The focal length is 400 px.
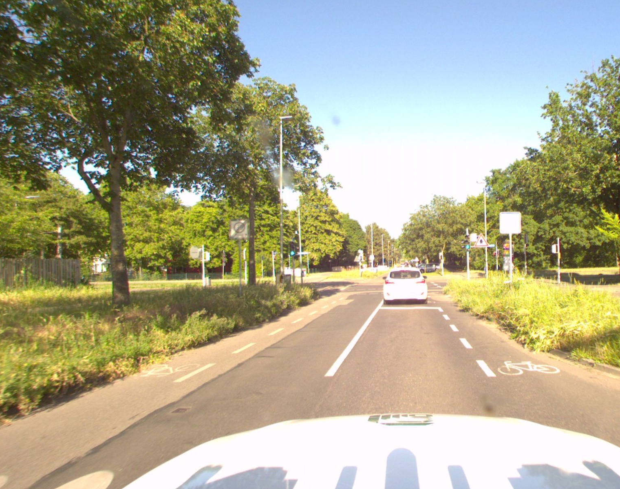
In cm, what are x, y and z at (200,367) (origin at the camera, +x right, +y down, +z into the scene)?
(-173, 203, 704)

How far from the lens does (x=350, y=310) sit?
1402 cm

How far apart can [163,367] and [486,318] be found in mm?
7982

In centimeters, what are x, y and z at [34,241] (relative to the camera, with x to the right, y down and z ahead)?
(-1152, -3, 2021)

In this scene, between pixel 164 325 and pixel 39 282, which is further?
pixel 39 282

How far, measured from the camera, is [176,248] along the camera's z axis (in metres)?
66.9

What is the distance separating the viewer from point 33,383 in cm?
538

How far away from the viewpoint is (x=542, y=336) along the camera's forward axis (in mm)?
6166

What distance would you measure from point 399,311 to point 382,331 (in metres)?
4.02

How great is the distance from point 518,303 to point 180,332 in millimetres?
7315

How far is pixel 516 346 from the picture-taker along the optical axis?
6707 millimetres

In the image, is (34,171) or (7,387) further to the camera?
(34,171)

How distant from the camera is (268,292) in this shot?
14.0 meters

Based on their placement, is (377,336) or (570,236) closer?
(377,336)

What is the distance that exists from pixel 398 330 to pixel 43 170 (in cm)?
1217

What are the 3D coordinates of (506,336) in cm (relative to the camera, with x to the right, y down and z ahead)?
(414, 193, 759)

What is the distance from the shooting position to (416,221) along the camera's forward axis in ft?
180

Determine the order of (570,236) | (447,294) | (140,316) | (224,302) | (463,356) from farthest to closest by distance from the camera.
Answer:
(570,236) > (447,294) > (224,302) > (140,316) > (463,356)

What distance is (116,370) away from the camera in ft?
22.4

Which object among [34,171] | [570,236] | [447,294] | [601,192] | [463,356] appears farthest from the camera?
[570,236]

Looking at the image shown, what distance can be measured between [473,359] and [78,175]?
11.5m

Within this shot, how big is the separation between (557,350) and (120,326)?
7.80 meters

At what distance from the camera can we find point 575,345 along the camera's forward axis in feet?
18.2
